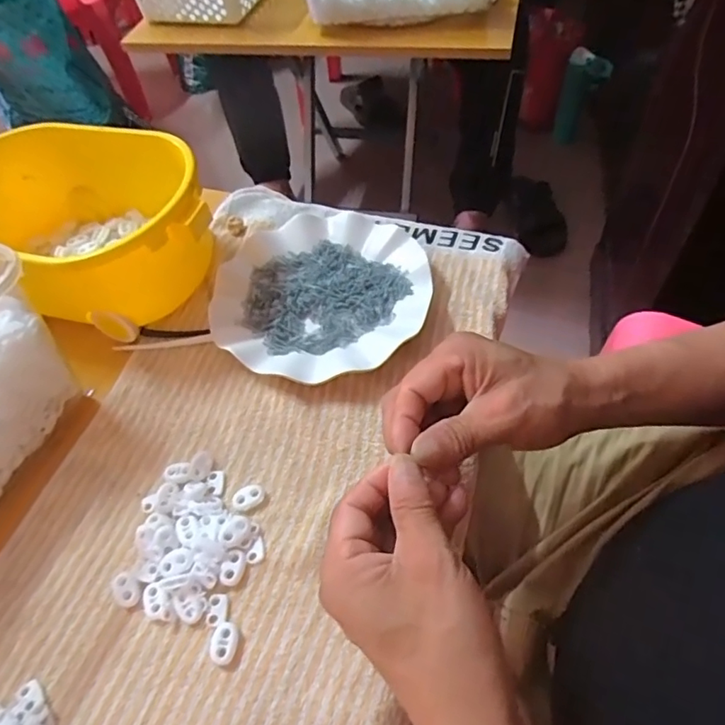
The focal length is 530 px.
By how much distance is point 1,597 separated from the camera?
1.122 feet

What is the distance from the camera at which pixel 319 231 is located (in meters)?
0.498

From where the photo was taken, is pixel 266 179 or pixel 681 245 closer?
pixel 681 245

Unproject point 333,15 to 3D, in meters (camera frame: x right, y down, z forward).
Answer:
(-0.042, -0.499, 0.765)

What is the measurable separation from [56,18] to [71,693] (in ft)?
4.116

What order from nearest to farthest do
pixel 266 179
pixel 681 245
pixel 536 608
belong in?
pixel 536 608, pixel 681 245, pixel 266 179

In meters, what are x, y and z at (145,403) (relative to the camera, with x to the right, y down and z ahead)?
(-0.172, 0.032, 0.422)

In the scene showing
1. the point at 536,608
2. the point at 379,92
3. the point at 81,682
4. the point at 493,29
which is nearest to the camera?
the point at 81,682

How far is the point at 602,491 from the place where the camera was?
391 millimetres

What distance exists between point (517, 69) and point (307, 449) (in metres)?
1.145

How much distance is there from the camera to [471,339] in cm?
31.0

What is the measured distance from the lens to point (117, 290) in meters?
0.418

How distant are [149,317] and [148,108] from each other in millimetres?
1502

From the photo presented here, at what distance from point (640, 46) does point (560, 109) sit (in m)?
0.201

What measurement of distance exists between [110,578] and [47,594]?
0.125 feet

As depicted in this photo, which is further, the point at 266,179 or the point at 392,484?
the point at 266,179

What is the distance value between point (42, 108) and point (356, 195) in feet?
2.564

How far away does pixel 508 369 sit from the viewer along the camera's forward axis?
300mm

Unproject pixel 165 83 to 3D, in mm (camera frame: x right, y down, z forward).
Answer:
(-609, -860, 1644)

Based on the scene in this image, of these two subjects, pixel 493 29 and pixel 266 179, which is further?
pixel 266 179

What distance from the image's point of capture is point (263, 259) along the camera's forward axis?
19.20 inches

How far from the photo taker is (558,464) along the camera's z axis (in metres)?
0.411

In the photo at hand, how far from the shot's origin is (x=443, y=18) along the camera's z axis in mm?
757
